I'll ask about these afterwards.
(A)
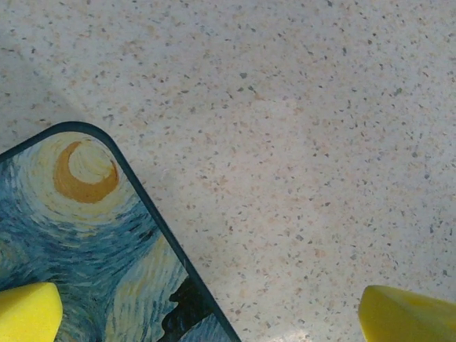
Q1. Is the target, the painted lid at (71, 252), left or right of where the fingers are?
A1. left

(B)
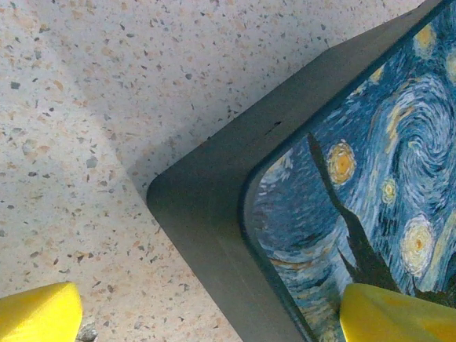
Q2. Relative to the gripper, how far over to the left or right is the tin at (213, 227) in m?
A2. 0.001 to the right

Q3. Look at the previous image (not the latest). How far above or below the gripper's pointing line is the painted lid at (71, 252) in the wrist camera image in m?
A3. 0.011 up

